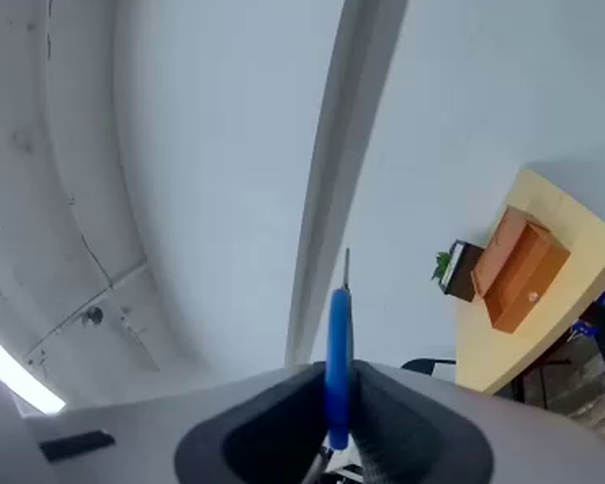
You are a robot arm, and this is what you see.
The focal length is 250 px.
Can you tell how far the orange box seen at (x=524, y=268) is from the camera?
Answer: 47.3 centimetres
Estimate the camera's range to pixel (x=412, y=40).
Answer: 66.4 centimetres
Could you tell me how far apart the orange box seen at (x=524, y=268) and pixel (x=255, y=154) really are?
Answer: 107.3 centimetres
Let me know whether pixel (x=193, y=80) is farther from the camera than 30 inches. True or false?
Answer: True
